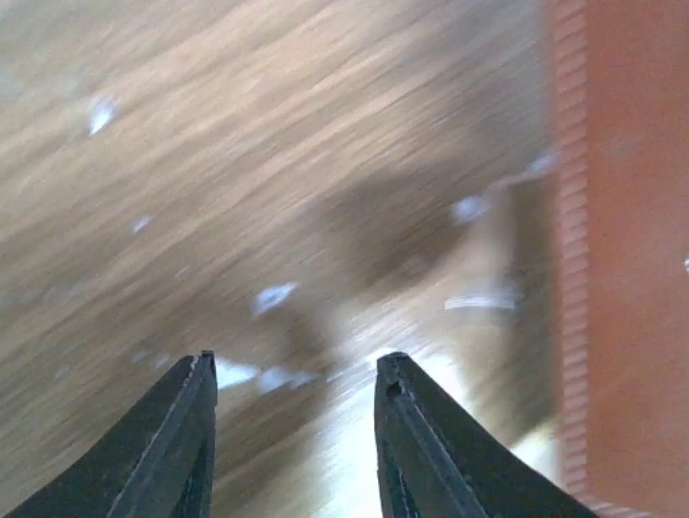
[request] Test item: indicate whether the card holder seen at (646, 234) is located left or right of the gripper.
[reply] right
